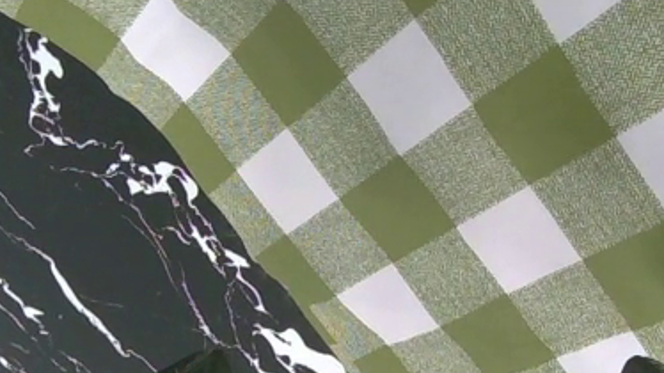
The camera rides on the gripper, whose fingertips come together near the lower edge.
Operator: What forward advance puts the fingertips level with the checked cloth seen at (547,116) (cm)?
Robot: 5.1
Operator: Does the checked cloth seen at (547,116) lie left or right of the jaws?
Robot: right
